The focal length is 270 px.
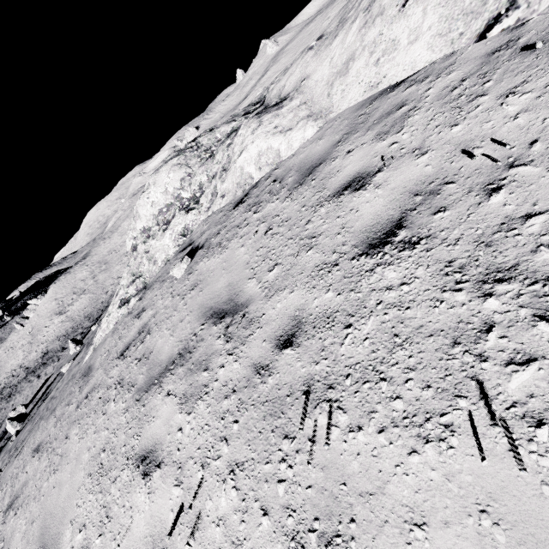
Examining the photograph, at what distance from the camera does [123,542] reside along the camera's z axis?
9.48 feet

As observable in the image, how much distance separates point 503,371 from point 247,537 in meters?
2.09

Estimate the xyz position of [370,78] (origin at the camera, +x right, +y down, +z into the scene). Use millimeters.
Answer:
(1548, -3171, 4441)

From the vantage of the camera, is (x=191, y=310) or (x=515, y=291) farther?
(x=191, y=310)

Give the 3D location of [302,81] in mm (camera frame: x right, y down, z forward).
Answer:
(655, -4527, 6453)

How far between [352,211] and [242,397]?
7.64ft

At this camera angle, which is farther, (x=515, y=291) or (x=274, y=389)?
(x=274, y=389)

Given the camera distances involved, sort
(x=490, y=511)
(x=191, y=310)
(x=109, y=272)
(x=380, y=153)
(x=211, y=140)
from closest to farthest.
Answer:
(x=490, y=511) < (x=380, y=153) < (x=191, y=310) < (x=211, y=140) < (x=109, y=272)

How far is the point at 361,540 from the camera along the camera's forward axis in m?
1.56

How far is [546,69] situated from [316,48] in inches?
235

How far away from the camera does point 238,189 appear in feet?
21.7

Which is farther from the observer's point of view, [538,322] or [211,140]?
[211,140]

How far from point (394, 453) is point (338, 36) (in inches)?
291

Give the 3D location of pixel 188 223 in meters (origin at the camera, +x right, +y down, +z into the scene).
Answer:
(-2.56, -1.52, 8.15)

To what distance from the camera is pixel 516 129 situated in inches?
88.6

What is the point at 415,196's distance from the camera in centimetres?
261

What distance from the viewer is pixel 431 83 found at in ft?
11.1

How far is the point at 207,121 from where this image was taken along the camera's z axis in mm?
74250

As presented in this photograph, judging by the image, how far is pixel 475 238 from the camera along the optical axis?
2020 mm

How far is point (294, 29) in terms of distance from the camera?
233 feet

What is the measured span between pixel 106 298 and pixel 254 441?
165ft

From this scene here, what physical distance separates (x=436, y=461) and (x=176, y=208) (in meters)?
8.89

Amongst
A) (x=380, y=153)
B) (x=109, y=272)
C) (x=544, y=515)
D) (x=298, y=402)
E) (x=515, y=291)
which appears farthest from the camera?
(x=109, y=272)
